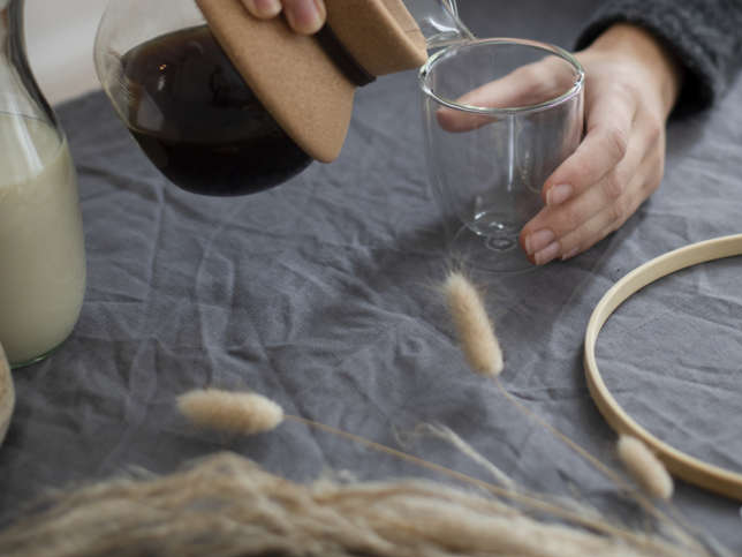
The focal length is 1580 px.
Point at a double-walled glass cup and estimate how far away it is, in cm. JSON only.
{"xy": [497, 141], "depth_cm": 78.2}
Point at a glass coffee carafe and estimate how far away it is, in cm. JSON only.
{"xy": [206, 75], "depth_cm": 70.7}
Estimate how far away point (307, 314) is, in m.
0.771
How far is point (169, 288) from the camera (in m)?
0.794
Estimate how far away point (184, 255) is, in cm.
82.1
